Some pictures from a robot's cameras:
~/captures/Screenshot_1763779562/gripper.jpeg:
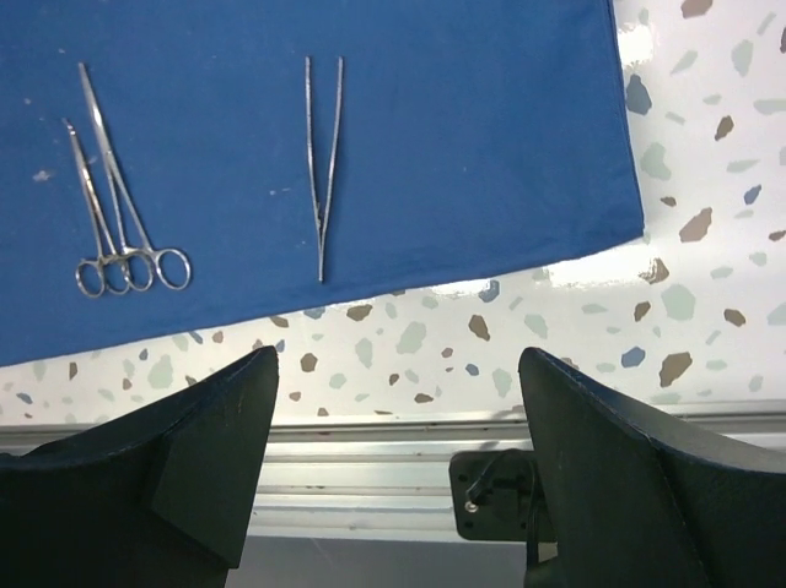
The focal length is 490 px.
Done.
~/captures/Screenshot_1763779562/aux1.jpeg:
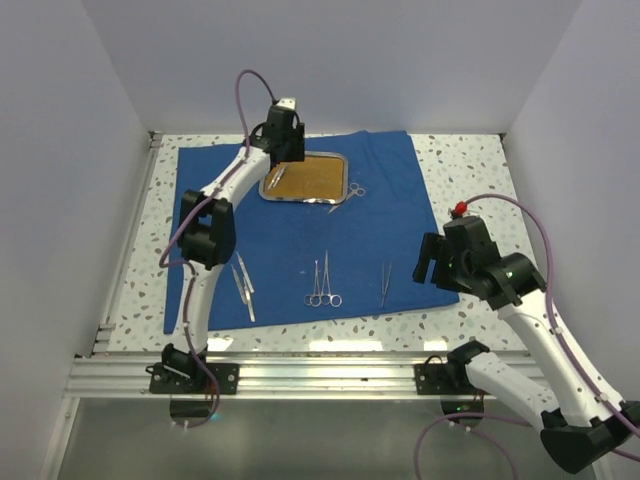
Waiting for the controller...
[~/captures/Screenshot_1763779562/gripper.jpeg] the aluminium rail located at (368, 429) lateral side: left
